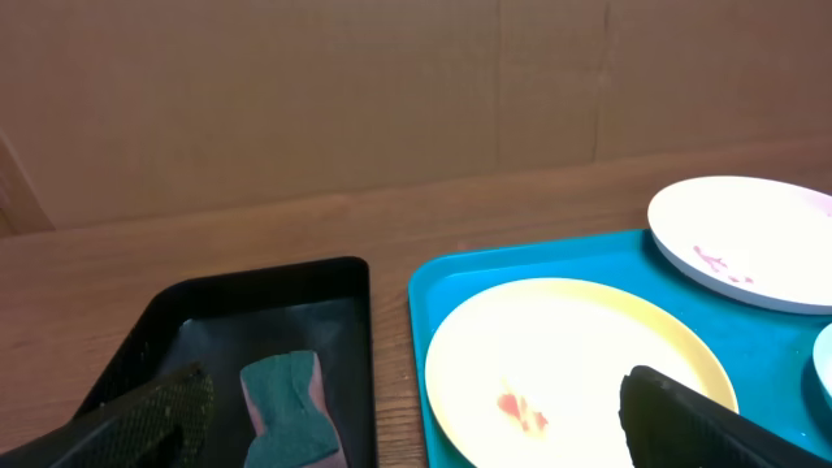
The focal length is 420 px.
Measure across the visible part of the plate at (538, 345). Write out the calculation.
True size ≈ 18.6 cm
Edges: (425, 373), (724, 373)
Apparent size = 724 − 425 = 299 px
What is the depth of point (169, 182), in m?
0.60
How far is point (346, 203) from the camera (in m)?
0.59
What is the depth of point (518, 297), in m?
0.35
